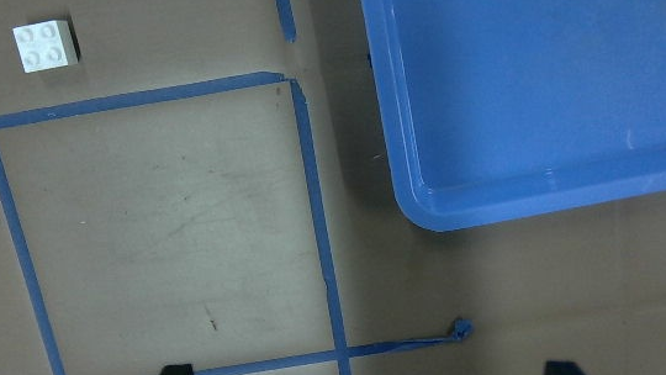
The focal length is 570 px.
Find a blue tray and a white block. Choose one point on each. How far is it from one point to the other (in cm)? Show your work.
Blue tray: at (542, 0), depth ≈ 41.9 cm
White block: at (46, 47), depth ≈ 40.6 cm
Offset across the image ≈ 35.9 cm
Depth offset = 41.9 - 40.6 = 1.3 cm
Straight-line distance = sqrt(offset across the image^2 + depth offset^2) = sqrt(35.9^2 + 1.3^2) = 35.9 cm
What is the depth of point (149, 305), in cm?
47.4
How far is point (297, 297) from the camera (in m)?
0.475
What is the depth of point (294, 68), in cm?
43.0
